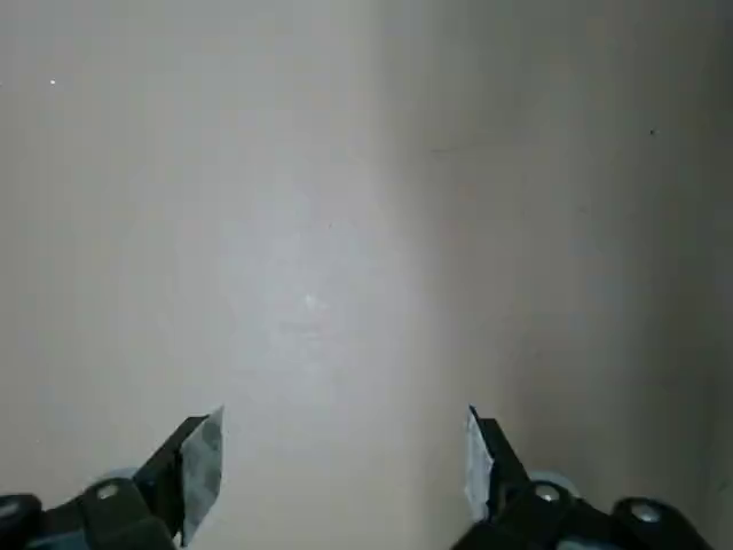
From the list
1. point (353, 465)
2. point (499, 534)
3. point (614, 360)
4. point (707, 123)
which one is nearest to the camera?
point (499, 534)

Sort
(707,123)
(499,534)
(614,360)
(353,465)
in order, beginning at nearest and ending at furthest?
(499,534)
(707,123)
(614,360)
(353,465)

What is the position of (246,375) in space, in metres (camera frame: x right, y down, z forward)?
(-0.132, 0.102, 0.481)

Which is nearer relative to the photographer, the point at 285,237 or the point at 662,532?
the point at 662,532

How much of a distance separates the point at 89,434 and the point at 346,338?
328 millimetres

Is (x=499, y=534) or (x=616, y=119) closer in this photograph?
(x=499, y=534)

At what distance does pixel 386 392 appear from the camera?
18.79 inches

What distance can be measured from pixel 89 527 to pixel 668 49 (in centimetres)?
49.0

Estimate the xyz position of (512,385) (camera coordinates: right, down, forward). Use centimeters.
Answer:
(15.1, 11.0, 46.6)

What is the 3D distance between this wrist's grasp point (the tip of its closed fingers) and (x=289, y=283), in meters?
0.308

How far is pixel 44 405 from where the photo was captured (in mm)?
505

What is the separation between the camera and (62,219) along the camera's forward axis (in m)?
0.446

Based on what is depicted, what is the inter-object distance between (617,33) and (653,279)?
225mm

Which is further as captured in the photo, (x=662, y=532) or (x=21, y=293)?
(x=21, y=293)

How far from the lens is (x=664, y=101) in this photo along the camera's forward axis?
38.6 cm

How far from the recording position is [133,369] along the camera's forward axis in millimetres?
487

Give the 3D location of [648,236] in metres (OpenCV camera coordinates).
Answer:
(0.265, -0.042, 0.417)

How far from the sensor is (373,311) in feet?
1.489

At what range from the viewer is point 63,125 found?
42.2 cm

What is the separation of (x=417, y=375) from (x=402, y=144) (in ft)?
0.767

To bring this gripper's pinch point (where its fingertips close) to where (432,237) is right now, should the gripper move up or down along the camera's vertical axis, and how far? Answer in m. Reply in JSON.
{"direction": "up", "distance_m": 0.093}

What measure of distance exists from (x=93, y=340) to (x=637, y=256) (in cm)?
56.8

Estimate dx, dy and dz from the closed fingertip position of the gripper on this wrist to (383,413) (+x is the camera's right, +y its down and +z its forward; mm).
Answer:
(24, 93, 328)

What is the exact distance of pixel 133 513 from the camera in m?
0.088

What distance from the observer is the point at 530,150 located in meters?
0.404

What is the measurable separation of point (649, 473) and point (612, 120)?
37.8 centimetres

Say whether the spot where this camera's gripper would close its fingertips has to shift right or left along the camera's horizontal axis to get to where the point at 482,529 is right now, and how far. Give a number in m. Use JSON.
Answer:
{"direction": "right", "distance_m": 0.028}
